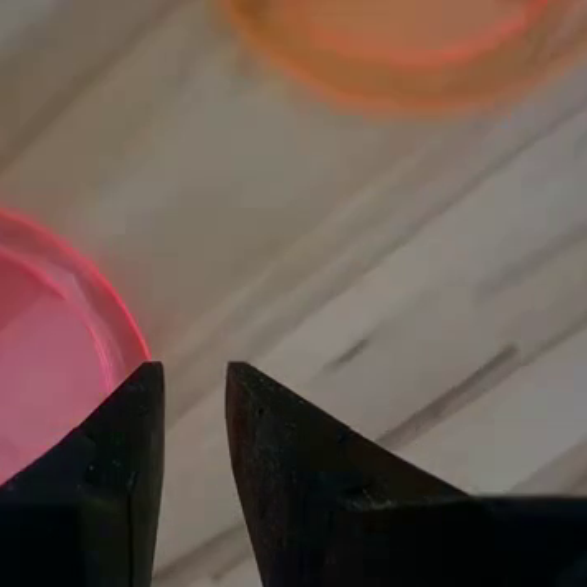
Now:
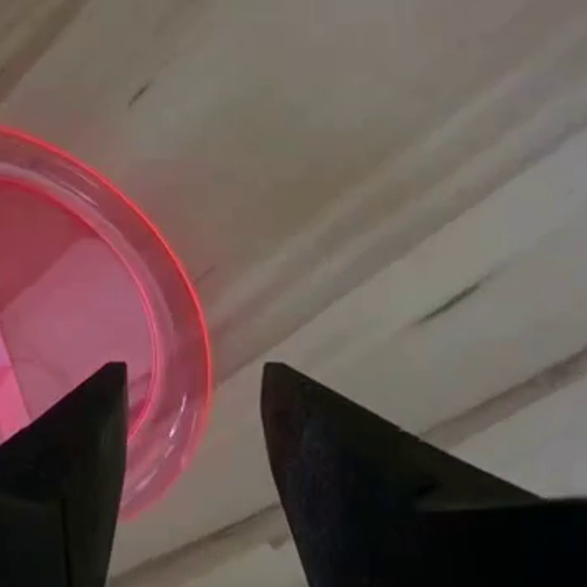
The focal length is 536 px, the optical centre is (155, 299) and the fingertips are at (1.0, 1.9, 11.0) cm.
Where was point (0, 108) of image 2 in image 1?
out of view
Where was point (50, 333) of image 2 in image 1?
[14, 383]
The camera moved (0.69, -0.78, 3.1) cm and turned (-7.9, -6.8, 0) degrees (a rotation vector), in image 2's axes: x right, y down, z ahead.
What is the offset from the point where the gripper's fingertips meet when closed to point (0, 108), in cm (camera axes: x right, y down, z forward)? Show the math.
In image 1: out of view, so can't triangulate
Estimated depth ≈ 15.2 cm
Right of the camera = (x - centre x) * depth / focal length = (0 - 155) * 15.2 / 536 = -4.4 cm
Down from the camera = (y - centre y) * depth / focal length = (108 - 299) * 15.2 / 536 = -5.4 cm
Offset = (right, down, depth) - fingertips = (-4.4, -5.4, 15.2) - (1.0, 1.9, 11.0) = (-5.4, -7.3, 4.2) cm
Between the fingers? no
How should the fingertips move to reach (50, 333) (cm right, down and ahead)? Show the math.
In image 1: (14, 383)
Lens distortion: small
Corrected for the turn = (14, 383) rotated by (7.9, 6.8, 0) degrees = (82, 307)
Shift in x = 82 - 50 = 32 px
Pixels from centre = 82 - 155 = -73 px
Depth = (focal length * move right - pixels from centre * move ahead) / shift = (536 * 0.69 - (-73) * 3.1) / 32 = (369.84 - (-226.3)) / 32 = 596.14 / 32 = 18.6 cm
Right of the camera = (x - centre x) * depth / focal length = (50 - 155) * 18.6 / 536 = -3.6 cm
Down from the camera = (y - centre y) * depth / focal length = (333 - 299) * 18.6 / 536 = 1.2 cm
Offset = (right, down, depth) - fingertips = (-3.6, 1.2, 18.6) - (1.0, 1.9, 11.0) = (-4.6, -0.7, 7.6) cm
Between the fingers? no
